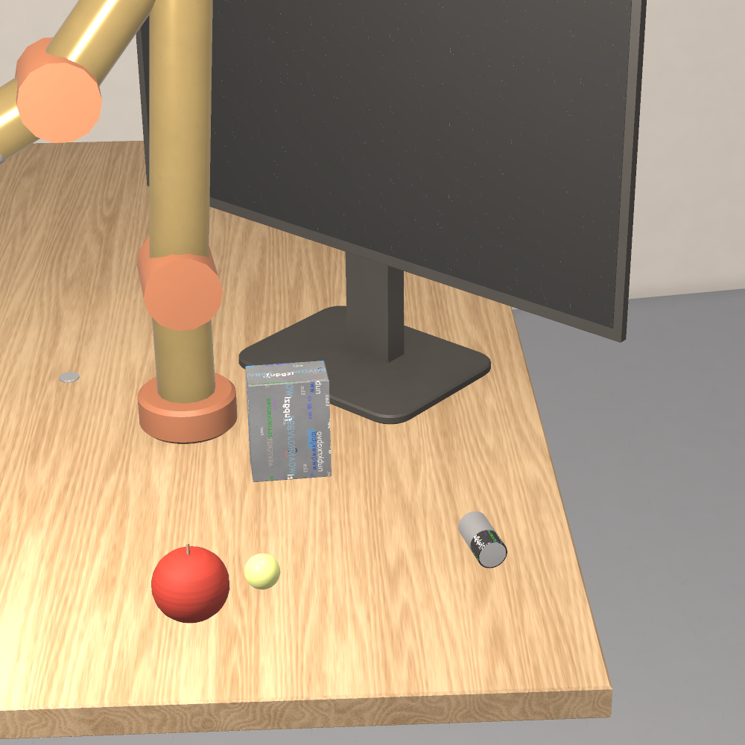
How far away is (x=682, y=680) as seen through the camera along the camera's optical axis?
2.864m

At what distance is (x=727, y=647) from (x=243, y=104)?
1558 millimetres

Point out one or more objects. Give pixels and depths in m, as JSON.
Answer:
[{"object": "battery", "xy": [482, 539], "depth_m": 1.459}, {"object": "monitor", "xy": [429, 167], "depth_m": 1.634}]

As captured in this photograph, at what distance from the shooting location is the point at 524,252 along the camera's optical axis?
1.596 metres

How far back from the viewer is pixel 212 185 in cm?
184.2

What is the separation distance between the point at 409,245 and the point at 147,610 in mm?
466

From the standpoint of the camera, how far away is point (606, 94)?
1475 millimetres

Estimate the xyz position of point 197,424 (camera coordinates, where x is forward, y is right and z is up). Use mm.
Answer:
(1644, -163, -48)

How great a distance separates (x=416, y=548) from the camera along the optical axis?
149.2 cm

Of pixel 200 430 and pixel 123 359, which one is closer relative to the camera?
pixel 200 430

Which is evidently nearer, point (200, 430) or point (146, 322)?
point (200, 430)

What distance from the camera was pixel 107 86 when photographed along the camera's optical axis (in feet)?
12.155

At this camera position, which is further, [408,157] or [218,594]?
[408,157]

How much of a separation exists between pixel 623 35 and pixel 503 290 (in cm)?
28.6

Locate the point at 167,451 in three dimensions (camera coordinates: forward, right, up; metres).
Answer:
(1.643, -0.191, -0.074)

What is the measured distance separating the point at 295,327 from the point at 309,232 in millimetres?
126

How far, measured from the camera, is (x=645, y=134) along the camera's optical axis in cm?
398.4

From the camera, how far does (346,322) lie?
6.111ft
